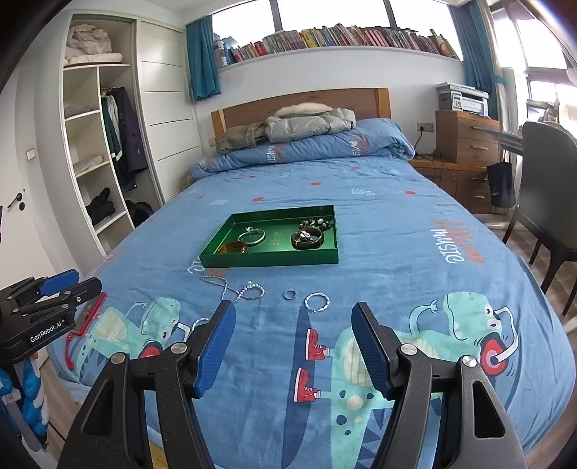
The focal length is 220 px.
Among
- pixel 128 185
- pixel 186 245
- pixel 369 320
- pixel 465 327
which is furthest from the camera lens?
pixel 128 185

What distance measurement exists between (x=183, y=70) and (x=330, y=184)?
1.978 meters

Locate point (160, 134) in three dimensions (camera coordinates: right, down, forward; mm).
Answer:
(-1054, -880, 1363)

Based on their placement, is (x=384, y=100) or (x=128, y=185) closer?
(x=128, y=185)

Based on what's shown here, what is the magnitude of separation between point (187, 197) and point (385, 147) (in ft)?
4.063

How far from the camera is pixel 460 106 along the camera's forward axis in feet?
3.628

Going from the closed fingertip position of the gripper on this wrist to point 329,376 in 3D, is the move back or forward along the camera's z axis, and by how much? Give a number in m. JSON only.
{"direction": "forward", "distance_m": 0.113}

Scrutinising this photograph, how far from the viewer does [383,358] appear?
7.0cm

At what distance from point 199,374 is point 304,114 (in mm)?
1602

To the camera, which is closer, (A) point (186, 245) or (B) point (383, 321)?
(B) point (383, 321)

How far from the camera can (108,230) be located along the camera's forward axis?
1310 mm

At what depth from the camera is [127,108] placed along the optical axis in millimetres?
1024

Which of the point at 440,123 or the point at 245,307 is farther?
the point at 440,123

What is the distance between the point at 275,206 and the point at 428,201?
51.4 cm

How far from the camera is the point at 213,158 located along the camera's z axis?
4.719 ft

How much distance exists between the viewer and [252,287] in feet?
1.313

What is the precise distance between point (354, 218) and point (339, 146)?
912mm

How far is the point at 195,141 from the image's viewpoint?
1844mm

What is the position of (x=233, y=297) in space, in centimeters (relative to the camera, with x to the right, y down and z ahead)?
(-11.0, 9.2, 38.6)

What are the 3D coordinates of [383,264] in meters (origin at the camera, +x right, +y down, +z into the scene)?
(0.172, 0.036, 0.399)

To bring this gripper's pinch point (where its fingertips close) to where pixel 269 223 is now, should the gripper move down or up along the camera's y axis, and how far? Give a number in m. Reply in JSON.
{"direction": "up", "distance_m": 0.099}

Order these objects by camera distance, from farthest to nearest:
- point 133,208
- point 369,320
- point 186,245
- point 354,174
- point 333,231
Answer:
point 133,208 → point 354,174 → point 186,245 → point 333,231 → point 369,320

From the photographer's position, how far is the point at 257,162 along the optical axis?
141.1cm

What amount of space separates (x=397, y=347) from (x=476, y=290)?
354 mm

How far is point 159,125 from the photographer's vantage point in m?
1.331

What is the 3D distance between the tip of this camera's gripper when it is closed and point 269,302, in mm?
245

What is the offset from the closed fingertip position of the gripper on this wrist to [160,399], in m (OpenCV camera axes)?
(-0.042, 0.011, -0.083)
